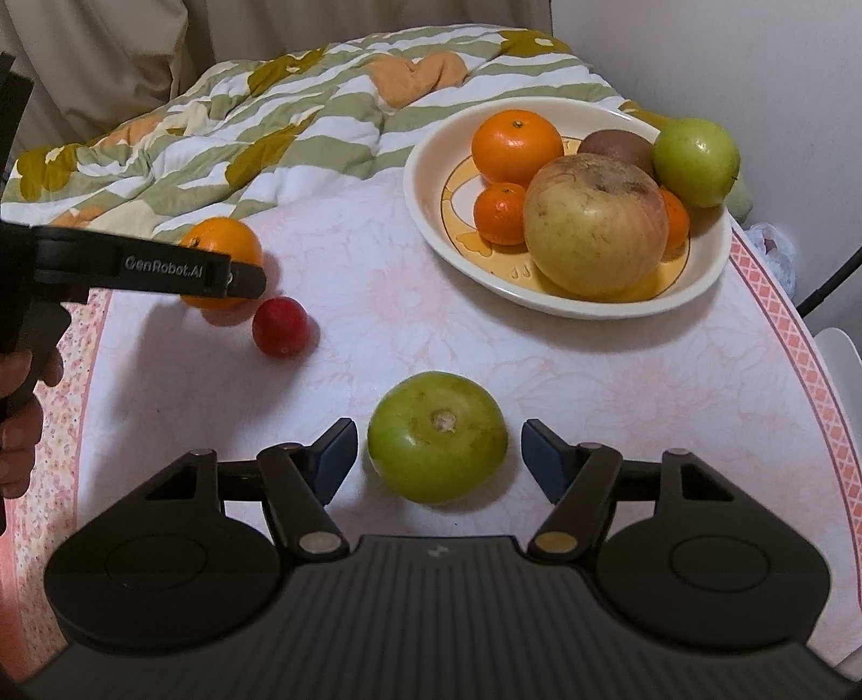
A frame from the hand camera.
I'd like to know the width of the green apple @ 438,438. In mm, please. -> Around 49 mm.
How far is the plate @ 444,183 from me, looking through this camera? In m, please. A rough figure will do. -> Around 0.25 m.
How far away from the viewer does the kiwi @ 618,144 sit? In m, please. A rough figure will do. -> Around 0.21 m.
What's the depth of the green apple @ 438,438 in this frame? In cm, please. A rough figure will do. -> Around 13 cm.
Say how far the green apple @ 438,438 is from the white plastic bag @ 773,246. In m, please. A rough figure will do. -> Around 0.74 m.
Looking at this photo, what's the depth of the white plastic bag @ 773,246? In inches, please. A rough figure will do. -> Around 20 in.
